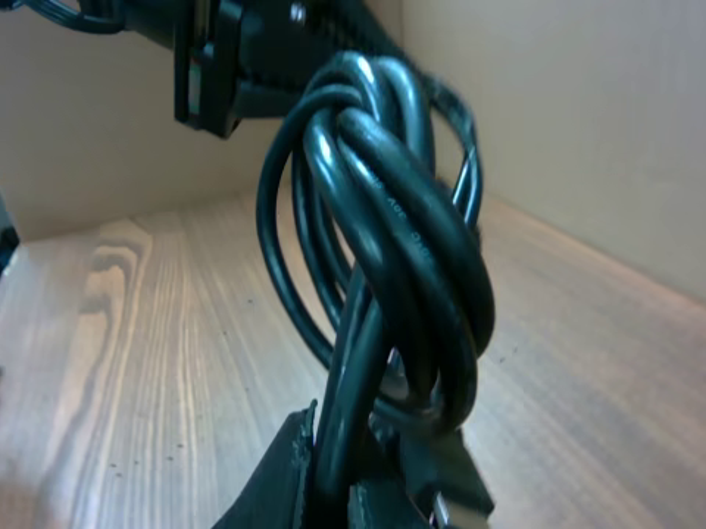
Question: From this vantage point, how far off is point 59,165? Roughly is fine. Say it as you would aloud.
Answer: eighty-two centimetres

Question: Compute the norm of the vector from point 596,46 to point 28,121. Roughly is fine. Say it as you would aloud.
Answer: eighty-five centimetres

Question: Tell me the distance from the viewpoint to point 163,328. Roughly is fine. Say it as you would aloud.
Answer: fifty-six centimetres

